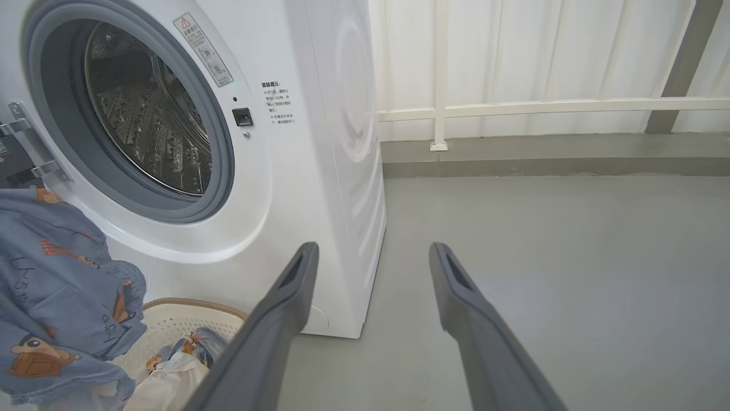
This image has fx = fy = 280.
1. How far does the camera sit from pixel column 193, row 233?
(a) 29 in
(b) 20 in
(c) 61 in
(d) 42 in
(b) 20 in
2. How far does the camera sit from pixel column 272, row 41?
(a) 23 in
(b) 11 in
(c) 5 in
(b) 11 in
3. How far does the camera sit from pixel column 618, row 339?
(a) 6 in
(b) 11 in
(c) 34 in
(d) 20 in
(d) 20 in
4. How far does the camera sit from pixel column 389, row 15?
(a) 136 in
(b) 255 in
(c) 72 in
(d) 38 in
(d) 38 in
5. How far does the camera sit from pixel column 672, row 273?
(a) 6 in
(b) 23 in
(c) 12 in
(b) 23 in
6. How far does the camera sit from pixel column 418, row 28?
(a) 39 in
(b) 18 in
(c) 82 in
(a) 39 in
